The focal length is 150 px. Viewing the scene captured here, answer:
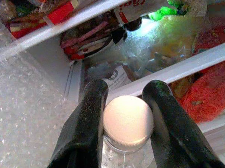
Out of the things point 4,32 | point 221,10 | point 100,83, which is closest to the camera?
point 100,83

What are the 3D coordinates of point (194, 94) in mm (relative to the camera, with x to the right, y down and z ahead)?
(209, 27, 381)

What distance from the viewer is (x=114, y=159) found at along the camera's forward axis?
0.096m

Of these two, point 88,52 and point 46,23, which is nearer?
point 46,23

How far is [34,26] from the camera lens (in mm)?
191

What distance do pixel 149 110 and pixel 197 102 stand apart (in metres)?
0.356

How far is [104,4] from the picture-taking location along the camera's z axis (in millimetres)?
176

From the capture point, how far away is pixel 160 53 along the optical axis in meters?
0.457

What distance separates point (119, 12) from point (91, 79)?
0.676 ft

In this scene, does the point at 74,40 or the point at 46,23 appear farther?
the point at 74,40

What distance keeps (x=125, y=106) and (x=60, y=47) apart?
45.6 cm

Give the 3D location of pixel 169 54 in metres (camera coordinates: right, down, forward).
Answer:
(0.171, -0.088, 0.448)

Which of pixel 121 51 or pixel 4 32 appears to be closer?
pixel 4 32

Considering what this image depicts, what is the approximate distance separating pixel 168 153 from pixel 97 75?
0.411m

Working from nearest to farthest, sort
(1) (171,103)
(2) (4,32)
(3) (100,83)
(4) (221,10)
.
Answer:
(1) (171,103) → (3) (100,83) → (2) (4,32) → (4) (221,10)

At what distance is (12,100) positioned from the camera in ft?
0.566

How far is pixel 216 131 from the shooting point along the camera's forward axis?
42.6 cm

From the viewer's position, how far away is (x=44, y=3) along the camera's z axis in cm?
17.2

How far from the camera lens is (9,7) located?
18.0 centimetres

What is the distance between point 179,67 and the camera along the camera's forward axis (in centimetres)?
28.7

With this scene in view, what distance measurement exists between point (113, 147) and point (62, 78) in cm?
36.1

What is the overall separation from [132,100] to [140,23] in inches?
19.79

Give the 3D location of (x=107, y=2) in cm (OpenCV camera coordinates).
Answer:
(-0.6, -9.6, 17.5)
